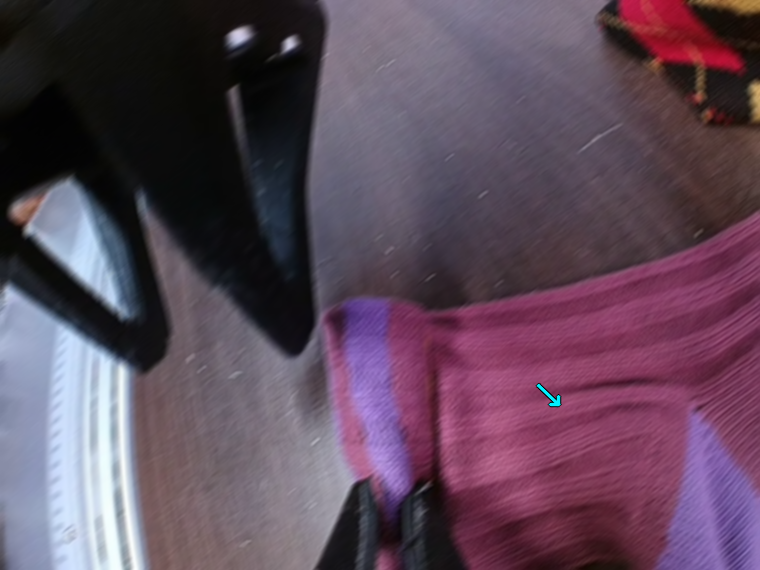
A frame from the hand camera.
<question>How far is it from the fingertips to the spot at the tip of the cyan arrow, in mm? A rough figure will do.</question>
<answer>48</answer>
